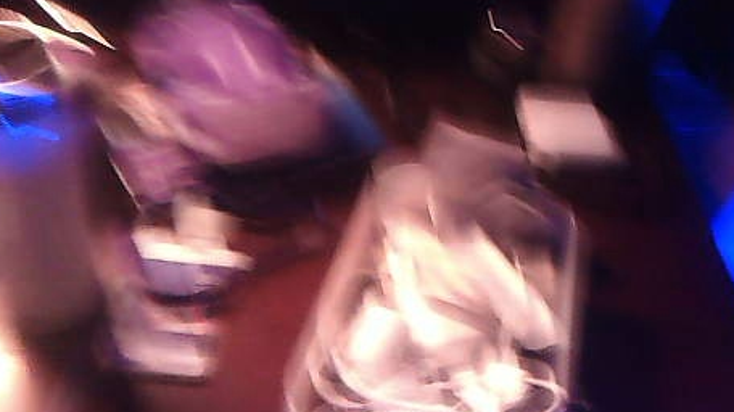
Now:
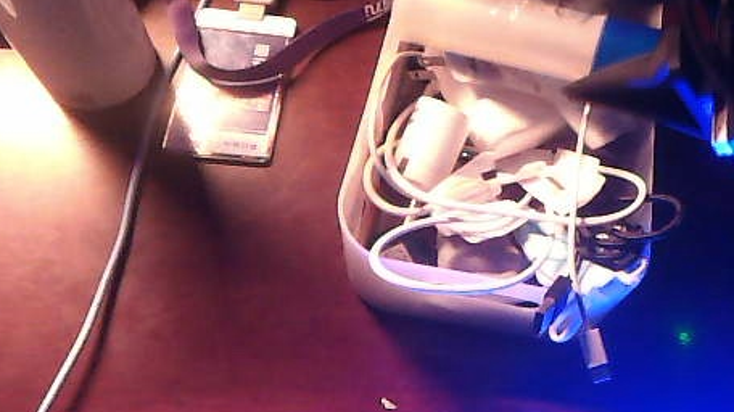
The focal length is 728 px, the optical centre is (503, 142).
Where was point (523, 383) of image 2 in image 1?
out of view
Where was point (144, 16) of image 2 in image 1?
[93, 251]
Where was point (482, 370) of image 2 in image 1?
out of view
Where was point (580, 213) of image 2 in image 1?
out of view
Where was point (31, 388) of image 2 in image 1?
out of view
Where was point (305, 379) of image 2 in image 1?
out of view
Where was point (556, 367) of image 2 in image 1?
out of view
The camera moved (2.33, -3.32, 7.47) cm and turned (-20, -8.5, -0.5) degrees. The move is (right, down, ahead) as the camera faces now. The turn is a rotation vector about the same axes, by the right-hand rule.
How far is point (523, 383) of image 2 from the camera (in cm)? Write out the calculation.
In image 1: out of view, so can't triangulate
Estimated depth ~ 39.6 cm
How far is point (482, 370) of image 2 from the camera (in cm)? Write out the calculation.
In image 1: out of view, so can't triangulate
Estimated depth ~ 39.6 cm
